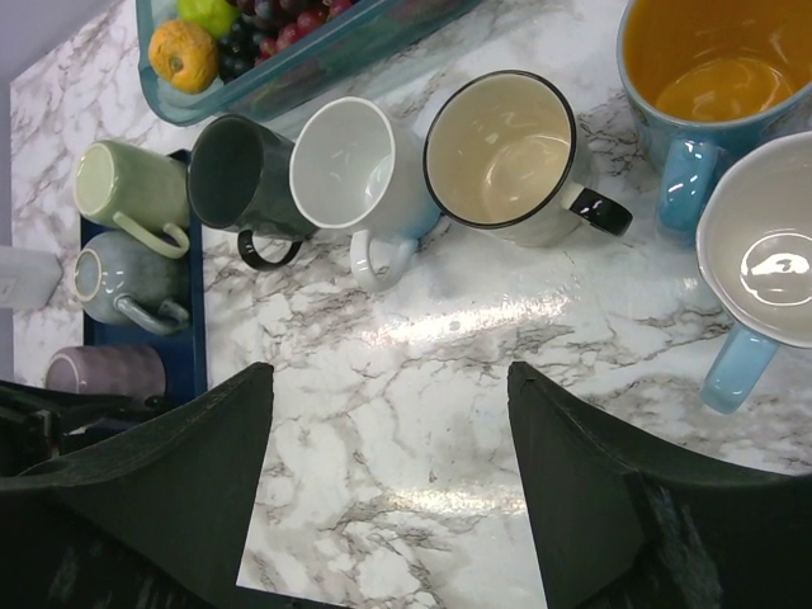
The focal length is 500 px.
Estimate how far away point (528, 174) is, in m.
0.346
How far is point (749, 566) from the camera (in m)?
0.048
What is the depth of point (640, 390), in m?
0.311
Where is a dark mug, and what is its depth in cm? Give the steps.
Position in the image: (237, 184)
Edge pixels: (198, 137), (306, 237)
Size in pixels = √((306 − 198)² + (237 − 137)²) = 147 px
Real size ≈ 11.8 cm
Depth = focal length × real size ÷ size in pixels = 500 × 11.8 ÷ 147 = 40.1 cm
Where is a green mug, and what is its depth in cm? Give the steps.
Position in the image: (128, 187)
Edge pixels: (125, 229), (151, 152)
Size in pixels = √((151 − 125)² + (229 − 152)²) = 81 px
Real size ≈ 8.3 cm
Depth = focal length × real size ÷ size in pixels = 500 × 8.3 ÷ 81 = 51.2 cm
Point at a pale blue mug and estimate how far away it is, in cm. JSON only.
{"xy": [692, 152], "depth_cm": 21.1}
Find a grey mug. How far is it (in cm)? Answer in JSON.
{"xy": [128, 284], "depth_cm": 47.1}
